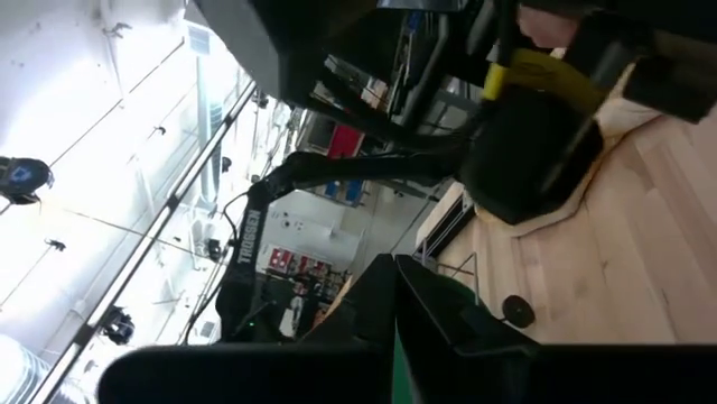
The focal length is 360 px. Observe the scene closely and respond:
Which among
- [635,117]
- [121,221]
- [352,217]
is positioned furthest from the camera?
[352,217]

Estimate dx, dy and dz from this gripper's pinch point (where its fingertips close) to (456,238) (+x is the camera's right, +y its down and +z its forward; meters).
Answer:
(0.203, 0.055, 0.708)

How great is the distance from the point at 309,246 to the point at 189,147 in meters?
2.053

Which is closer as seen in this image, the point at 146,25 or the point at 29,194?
the point at 29,194

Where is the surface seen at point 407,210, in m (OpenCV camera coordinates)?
(0.546, 0.059, 4.371)

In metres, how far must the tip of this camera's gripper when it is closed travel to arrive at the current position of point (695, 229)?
0.356

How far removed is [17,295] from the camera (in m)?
2.790

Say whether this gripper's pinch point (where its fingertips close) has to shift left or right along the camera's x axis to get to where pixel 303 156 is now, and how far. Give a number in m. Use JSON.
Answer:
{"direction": "left", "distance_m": 0.114}

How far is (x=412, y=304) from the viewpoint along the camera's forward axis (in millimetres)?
81

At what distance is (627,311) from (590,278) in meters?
0.062

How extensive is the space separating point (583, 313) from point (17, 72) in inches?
130.18

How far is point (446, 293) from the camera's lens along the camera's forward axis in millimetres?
78

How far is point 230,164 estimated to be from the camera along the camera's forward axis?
15.774ft

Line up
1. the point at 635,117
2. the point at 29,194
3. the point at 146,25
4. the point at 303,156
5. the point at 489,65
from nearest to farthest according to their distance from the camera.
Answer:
the point at 635,117 → the point at 303,156 → the point at 489,65 → the point at 29,194 → the point at 146,25

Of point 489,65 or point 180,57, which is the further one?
point 180,57

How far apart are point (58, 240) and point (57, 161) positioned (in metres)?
0.703

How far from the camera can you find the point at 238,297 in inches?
23.36

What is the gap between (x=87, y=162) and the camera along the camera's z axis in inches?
121.83

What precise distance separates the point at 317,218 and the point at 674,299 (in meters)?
5.100

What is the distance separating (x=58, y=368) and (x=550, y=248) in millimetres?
3126

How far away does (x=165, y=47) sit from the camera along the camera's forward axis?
3.593 meters

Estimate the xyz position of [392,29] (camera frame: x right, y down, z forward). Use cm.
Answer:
(9.7, -55.1, 113.5)

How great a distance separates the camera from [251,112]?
191.27 inches

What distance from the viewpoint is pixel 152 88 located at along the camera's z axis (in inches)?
142.24

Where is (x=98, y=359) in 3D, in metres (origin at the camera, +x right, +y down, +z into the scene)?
(-2.692, 1.571, 3.662)

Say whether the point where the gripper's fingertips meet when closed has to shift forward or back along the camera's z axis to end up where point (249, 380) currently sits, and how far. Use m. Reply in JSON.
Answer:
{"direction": "back", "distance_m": 0.075}

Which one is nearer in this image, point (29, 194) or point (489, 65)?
point (489, 65)
